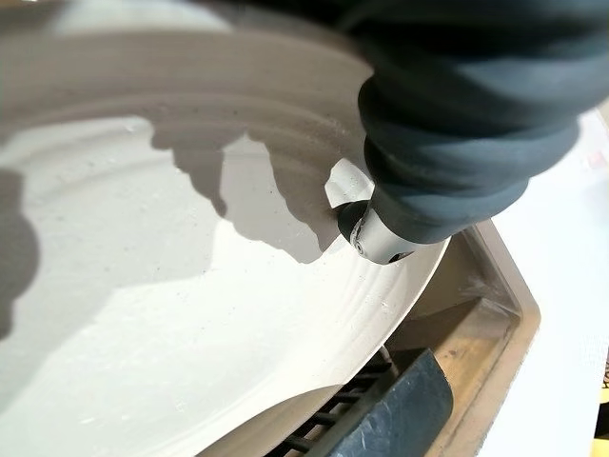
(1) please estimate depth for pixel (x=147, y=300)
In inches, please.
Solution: I'd say 5.0in.
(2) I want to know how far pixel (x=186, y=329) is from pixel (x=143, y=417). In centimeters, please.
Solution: My estimate is 4.3cm.
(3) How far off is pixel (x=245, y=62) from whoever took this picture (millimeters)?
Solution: The depth is 93mm.
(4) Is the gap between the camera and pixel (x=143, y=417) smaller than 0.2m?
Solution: Yes
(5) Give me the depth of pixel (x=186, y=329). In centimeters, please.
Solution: Its depth is about 13.0cm.
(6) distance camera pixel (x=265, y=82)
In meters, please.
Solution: Somewhere near 0.101m.
